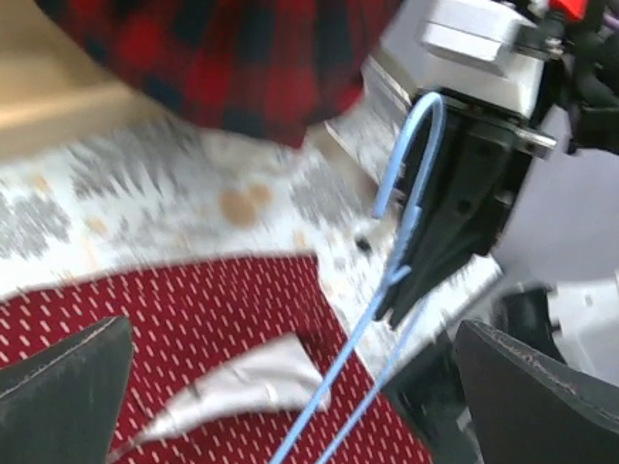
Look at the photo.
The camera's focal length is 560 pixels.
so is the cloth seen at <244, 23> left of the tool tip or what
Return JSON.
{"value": true}
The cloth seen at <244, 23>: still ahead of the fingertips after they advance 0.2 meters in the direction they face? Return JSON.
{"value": true}
